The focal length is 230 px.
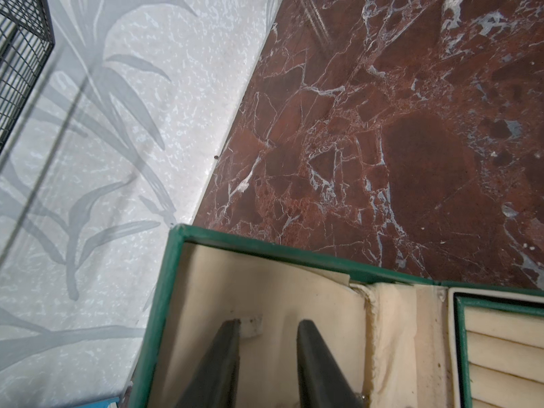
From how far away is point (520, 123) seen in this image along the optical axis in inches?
7.86

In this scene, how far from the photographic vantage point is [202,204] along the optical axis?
44.7 centimetres

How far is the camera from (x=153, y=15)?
0.38 metres

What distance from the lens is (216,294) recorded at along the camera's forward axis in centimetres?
9.8

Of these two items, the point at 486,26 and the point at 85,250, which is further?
the point at 85,250

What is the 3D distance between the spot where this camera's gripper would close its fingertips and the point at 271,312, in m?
0.02

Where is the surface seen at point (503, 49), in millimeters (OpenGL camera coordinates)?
(222, 139, -224)

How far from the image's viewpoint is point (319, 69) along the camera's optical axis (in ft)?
1.20

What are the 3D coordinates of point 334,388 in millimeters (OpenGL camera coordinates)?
(17, -46, -62)

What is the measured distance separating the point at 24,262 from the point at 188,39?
1.408ft

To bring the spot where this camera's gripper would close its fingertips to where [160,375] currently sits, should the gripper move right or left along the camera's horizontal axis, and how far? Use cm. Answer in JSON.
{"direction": "left", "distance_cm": 3.7}

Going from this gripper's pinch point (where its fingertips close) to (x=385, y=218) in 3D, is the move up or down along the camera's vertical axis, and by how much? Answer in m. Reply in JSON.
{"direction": "up", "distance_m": 0.036}

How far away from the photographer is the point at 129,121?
0.38m

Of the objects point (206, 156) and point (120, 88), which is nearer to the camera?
point (120, 88)

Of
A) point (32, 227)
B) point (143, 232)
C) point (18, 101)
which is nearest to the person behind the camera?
point (18, 101)

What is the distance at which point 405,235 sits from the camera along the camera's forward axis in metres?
0.23

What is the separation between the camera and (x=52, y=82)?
0.31 metres

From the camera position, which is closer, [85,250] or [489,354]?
[489,354]

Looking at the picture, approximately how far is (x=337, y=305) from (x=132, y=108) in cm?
42.2

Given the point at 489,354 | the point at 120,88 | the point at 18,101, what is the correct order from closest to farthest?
the point at 489,354, the point at 18,101, the point at 120,88

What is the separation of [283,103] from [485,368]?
0.38 metres

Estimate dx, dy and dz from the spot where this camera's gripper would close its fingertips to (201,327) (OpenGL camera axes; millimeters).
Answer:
(-26, 4, 4)

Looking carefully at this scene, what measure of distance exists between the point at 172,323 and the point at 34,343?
45.0 cm

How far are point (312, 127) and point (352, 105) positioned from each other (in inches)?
2.32

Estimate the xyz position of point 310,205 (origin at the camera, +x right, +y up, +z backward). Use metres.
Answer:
(0.050, -0.002, -0.300)

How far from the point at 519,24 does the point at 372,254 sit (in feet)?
0.81

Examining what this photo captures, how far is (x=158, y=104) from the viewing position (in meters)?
0.41
